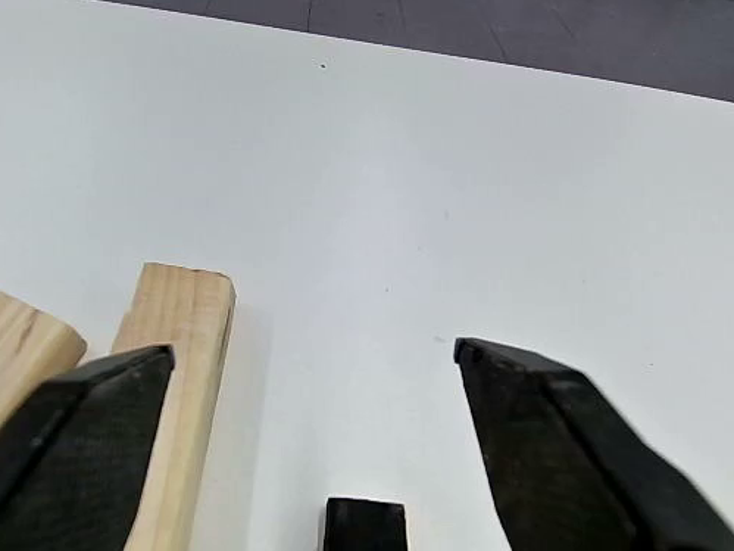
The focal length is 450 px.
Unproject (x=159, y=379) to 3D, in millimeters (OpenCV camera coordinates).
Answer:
(-43, 21, 88)

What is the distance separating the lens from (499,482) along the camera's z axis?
3.23 inches

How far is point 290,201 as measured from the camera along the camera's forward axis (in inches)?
9.10

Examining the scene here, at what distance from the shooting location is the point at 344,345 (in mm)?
182

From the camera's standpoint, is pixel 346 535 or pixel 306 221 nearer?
pixel 346 535

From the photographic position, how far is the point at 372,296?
0.661ft

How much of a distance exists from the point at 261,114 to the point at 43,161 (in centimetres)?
12.0

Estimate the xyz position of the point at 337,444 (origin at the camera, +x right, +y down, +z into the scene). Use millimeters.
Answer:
(-11, 60, 155)

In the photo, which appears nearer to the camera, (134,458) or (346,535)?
(134,458)

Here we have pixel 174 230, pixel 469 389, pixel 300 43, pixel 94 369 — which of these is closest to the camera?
pixel 94 369

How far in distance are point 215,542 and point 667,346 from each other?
0.210 metres

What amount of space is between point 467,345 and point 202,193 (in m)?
0.173

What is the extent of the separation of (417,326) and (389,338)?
0.015 meters

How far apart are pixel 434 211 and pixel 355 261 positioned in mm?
60

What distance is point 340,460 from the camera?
0.151 meters

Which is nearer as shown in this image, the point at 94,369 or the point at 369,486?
the point at 94,369

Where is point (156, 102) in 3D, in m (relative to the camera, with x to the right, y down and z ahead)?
(-0.124, -0.102, 0.262)

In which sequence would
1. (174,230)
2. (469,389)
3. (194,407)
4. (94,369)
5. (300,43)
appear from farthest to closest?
(300,43) > (174,230) > (194,407) > (469,389) > (94,369)

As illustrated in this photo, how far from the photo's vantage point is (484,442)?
89 mm

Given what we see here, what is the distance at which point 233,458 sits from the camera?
14.2 centimetres

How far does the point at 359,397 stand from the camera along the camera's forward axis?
0.168 meters

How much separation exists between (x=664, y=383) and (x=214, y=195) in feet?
0.739

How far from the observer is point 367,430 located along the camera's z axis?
0.526 ft
